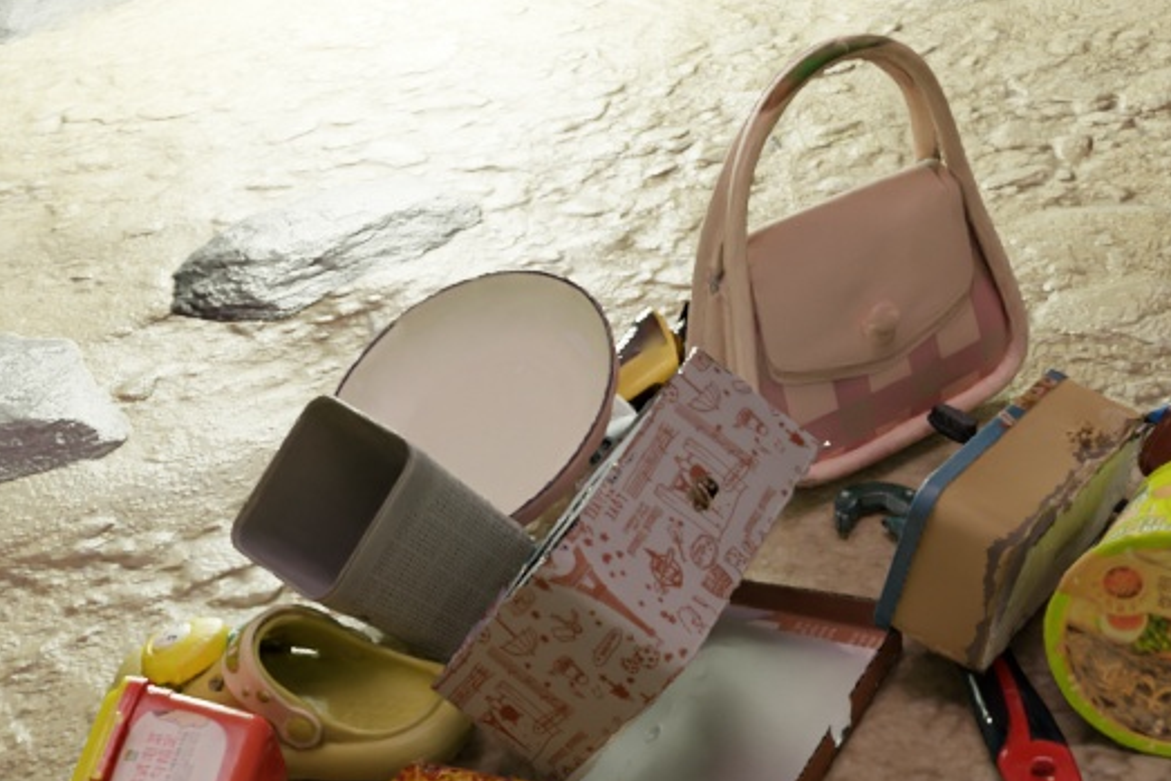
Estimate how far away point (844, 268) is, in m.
1.068
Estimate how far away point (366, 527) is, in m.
0.985
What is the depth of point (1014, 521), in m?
0.949
